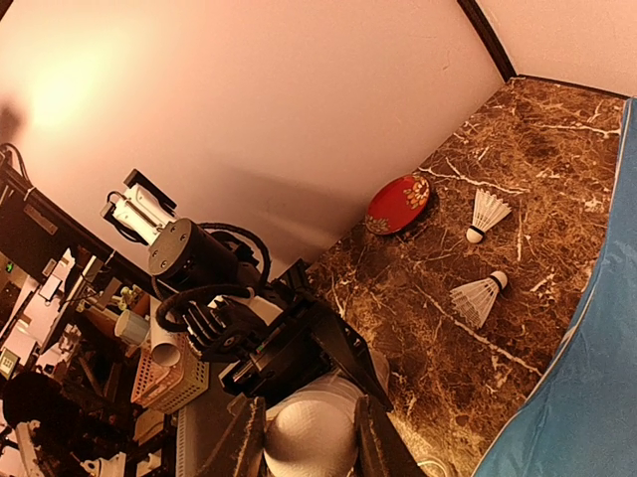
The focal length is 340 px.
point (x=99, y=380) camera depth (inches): 114.9
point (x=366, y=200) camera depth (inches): 31.1
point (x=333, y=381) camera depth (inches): 8.0
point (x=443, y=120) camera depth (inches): 29.2
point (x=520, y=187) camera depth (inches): 19.2
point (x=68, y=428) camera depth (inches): 73.6
